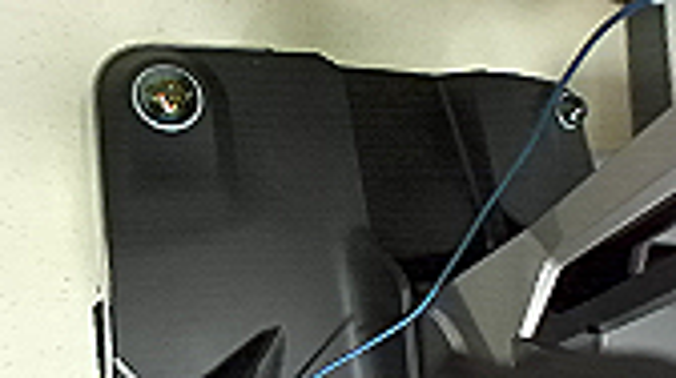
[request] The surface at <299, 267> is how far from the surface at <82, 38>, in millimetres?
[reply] 502 millimetres.
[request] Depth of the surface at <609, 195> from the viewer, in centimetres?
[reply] 21.5 centimetres.
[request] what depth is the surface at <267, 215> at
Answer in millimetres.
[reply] 328 millimetres.
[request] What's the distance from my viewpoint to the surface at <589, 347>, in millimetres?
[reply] 206 millimetres.
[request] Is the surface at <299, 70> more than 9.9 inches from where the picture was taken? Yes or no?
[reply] Yes.
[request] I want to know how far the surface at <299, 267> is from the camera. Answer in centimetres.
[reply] 32.6 centimetres.
